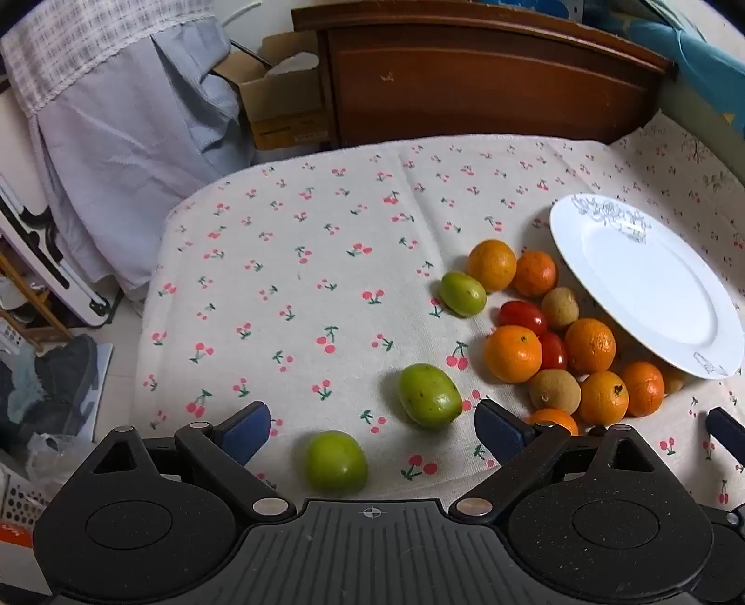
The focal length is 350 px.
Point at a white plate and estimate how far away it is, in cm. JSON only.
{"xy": [640, 272], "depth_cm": 22.5}
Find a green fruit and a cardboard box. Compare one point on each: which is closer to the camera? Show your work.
Green fruit: at (428, 393), depth ≈ 16.3 cm
Cardboard box: at (285, 112), depth ≈ 46.3 cm
Depths: 16.3 < 46.3
Closer to the camera: green fruit
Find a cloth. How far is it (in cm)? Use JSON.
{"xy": [293, 291], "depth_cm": 23.5}
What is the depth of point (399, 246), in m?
0.253
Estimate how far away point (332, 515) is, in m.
0.059
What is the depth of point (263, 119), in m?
0.467
